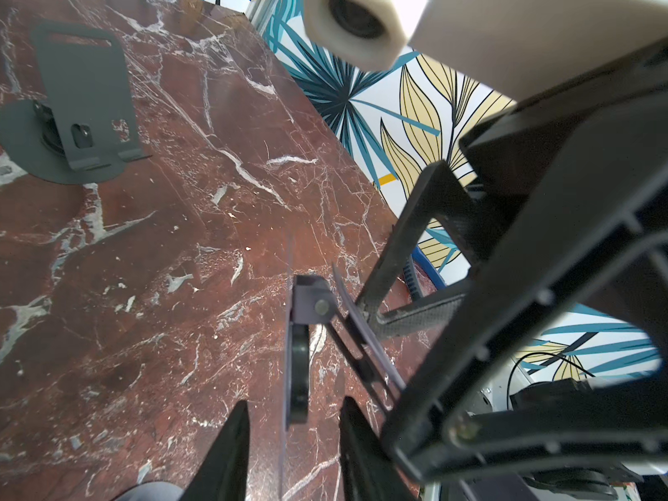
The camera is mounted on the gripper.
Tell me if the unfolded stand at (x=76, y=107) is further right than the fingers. No.
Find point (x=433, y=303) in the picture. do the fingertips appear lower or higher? Lower.
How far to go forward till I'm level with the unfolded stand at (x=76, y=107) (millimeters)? 151
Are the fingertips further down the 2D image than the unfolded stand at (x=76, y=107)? Yes.
